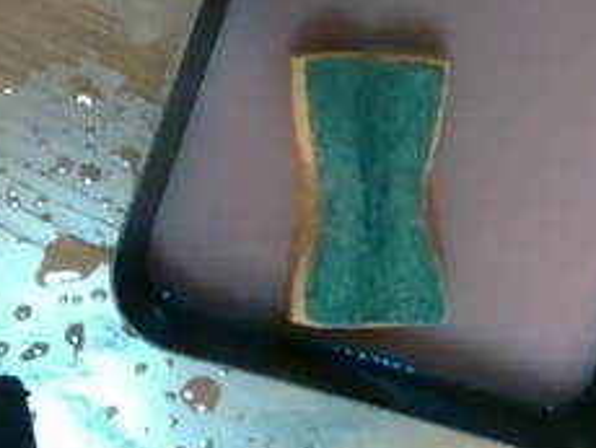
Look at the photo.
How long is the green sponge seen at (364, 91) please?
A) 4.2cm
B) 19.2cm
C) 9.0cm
C

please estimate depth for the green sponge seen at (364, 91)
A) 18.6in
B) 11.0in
B

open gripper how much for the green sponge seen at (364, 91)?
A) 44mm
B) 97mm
A

